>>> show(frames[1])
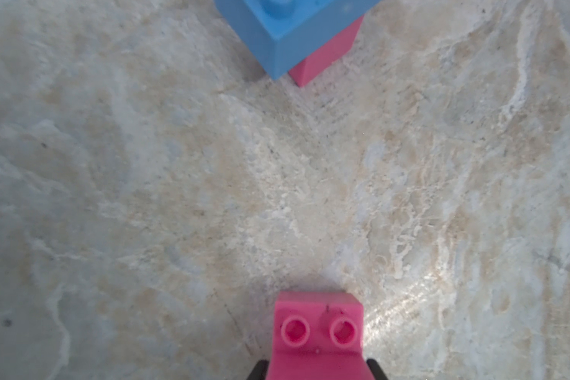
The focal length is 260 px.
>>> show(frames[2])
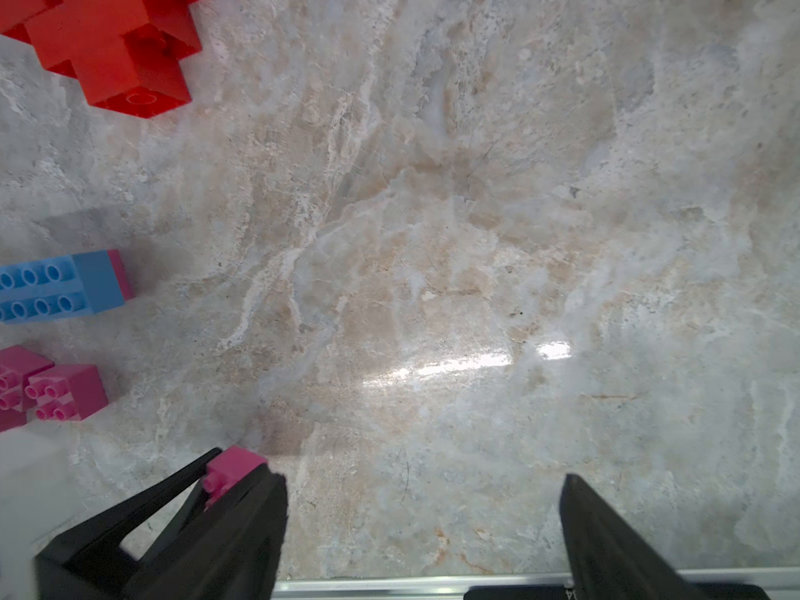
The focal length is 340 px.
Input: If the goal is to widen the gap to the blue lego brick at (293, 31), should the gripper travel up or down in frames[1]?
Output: down
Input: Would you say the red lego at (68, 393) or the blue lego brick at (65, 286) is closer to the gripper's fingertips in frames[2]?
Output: the blue lego brick
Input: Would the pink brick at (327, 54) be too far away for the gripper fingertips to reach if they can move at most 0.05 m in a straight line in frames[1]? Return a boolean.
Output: true
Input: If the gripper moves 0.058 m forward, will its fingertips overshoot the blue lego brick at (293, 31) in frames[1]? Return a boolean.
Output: true
